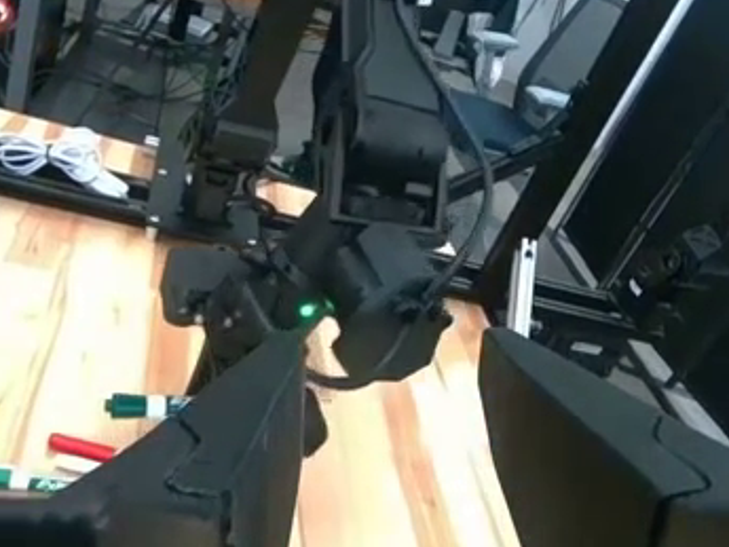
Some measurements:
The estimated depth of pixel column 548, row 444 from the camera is 0.08 meters.
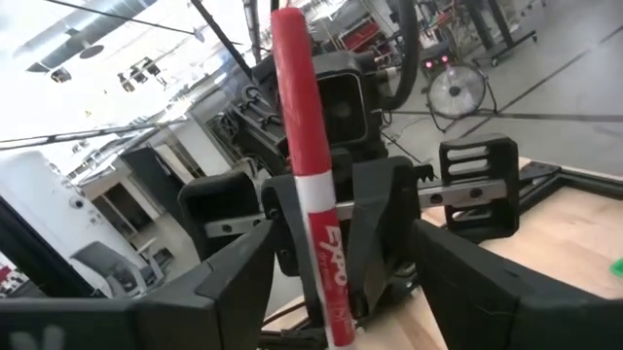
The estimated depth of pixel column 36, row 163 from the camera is 3.41 meters.
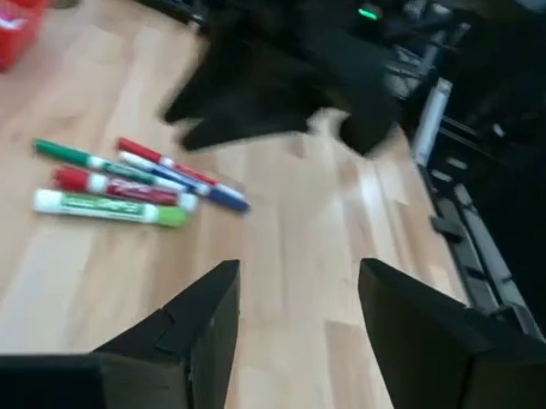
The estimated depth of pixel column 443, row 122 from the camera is 0.79 meters.
